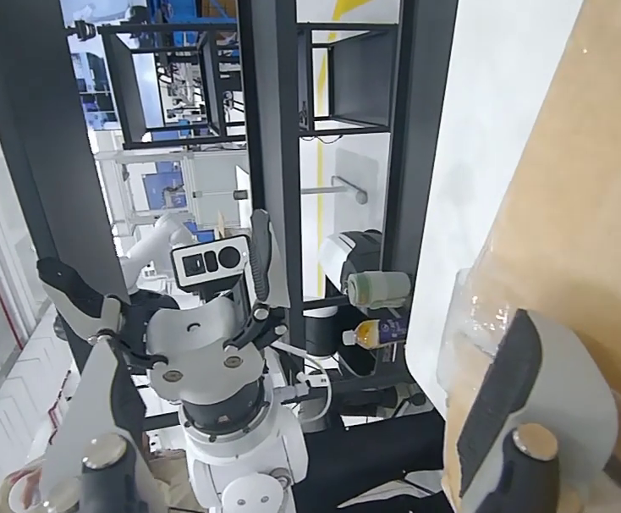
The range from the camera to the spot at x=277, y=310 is 10 inches.
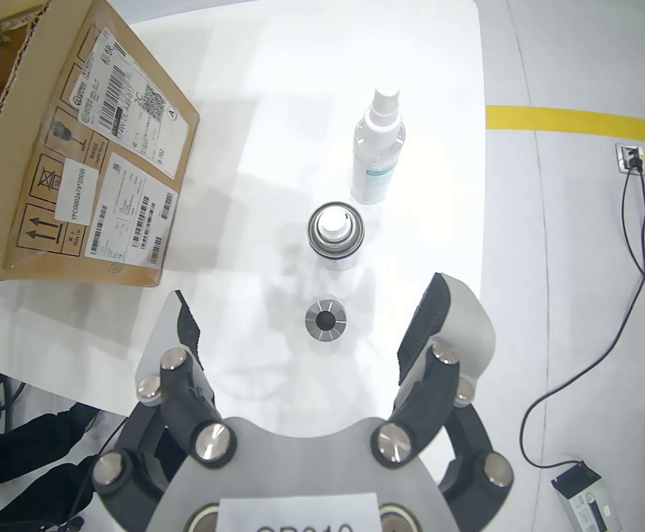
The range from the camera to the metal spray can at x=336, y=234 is 7 inches.
